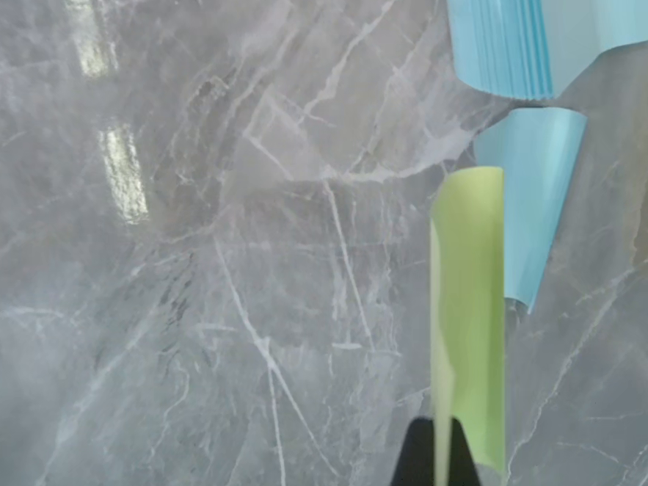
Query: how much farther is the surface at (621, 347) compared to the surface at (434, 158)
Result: around 0.057 m
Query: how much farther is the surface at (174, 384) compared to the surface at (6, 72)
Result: around 0.056 m
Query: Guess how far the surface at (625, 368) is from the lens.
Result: around 0.229 m
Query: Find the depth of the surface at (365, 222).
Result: around 0.175 m
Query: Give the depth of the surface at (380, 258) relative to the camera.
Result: around 0.182 m
